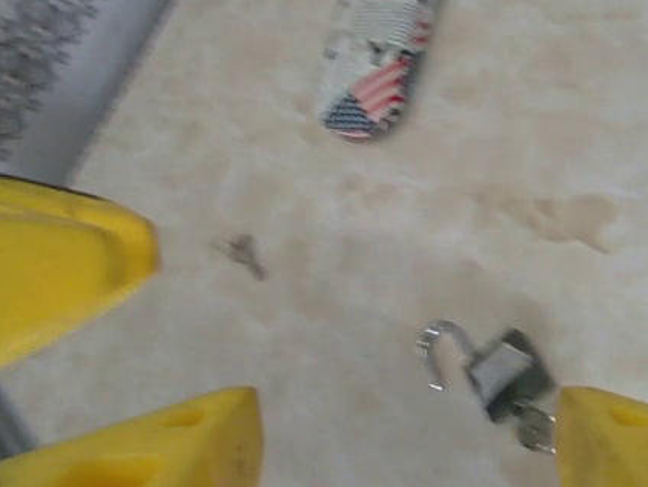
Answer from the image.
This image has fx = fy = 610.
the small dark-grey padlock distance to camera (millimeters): 260
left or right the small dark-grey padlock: right
